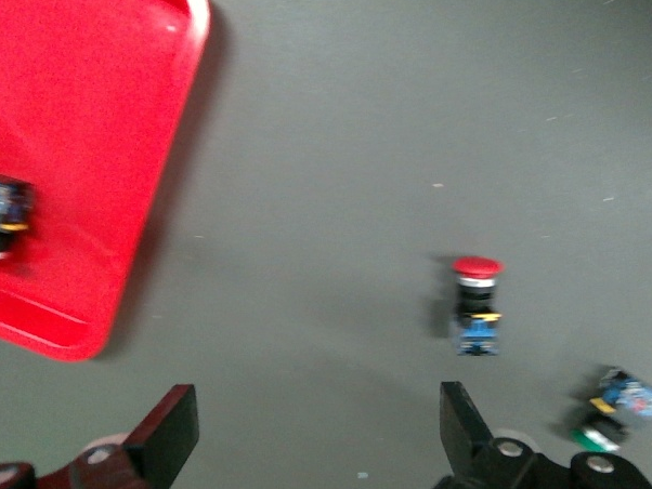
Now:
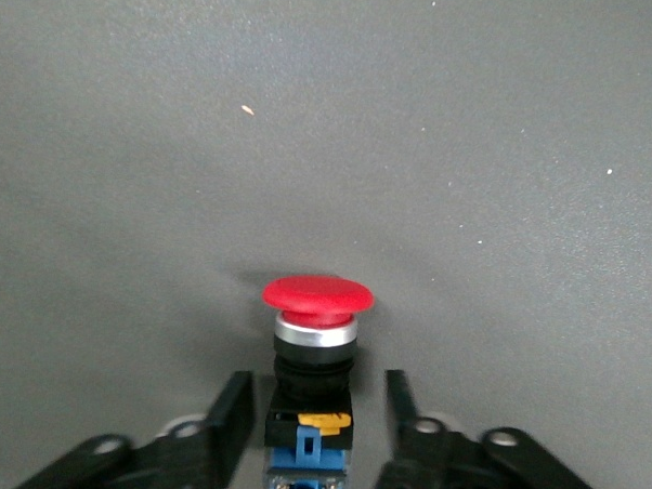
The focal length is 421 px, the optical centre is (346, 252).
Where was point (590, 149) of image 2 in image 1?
[599, 190]
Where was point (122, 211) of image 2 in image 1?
[381, 232]
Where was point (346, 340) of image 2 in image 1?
[492, 284]
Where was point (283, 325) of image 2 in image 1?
[461, 279]
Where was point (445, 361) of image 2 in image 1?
[530, 293]
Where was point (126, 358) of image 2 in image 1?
[382, 298]
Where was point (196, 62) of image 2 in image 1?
[415, 164]
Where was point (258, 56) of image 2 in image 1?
[442, 160]
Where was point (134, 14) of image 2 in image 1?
[387, 146]
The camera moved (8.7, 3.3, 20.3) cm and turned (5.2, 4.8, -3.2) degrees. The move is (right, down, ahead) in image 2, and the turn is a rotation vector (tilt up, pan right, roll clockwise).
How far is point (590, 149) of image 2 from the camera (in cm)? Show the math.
Same point in image 1: (599, 190)
Lens distortion: small
With the camera's turn undone = (599, 190) rotated by (-5.2, -4.8, 3.2) degrees = (553, 243)
Disparity in y = 243 - 149 = 94 px
Pixels from centre = 243 - 252 = -9 px
Depth = (focal length × move down - pixels from centre × move ahead) / disparity = (421 × 3.3 - (-9) × 20.3) / 94 = (1389.3 - (-182.7)) / 94 = 1572 / 94 = 16.7 cm
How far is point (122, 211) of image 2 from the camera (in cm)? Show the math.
Same point in image 1: (381, 232)
Lens distortion: small
With the camera's turn undone = (381, 232) rotated by (-5.2, -4.8, 3.2) degrees = (346, 271)
Disparity in x = 346 - 122 = 224 px
Pixels from centre = 346 - 346 = 0 px
Depth = (focal length × move right - pixels from centre × move ahead) / disparity = (421 × 8.7 - 0 × 20.3) / 224 = (3662.7 - 0) / 224 = 3662.7 / 224 = 16.4 cm
